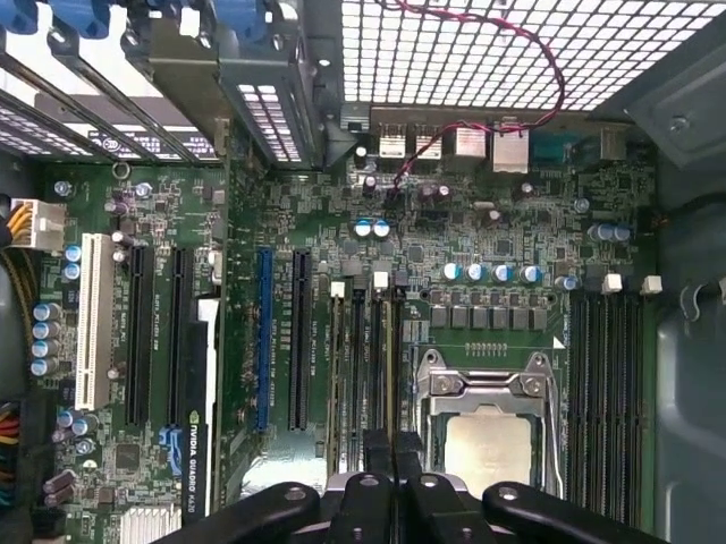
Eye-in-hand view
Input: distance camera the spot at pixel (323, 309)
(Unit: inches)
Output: 9.1 in
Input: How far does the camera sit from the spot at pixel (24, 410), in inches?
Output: 8.1 in
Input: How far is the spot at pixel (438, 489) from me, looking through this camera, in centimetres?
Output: 10.7 cm
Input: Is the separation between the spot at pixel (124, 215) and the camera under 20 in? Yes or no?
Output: Yes
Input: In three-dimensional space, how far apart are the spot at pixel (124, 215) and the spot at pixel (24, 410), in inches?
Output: 4.0 in
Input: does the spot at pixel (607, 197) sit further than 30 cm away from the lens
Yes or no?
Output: No
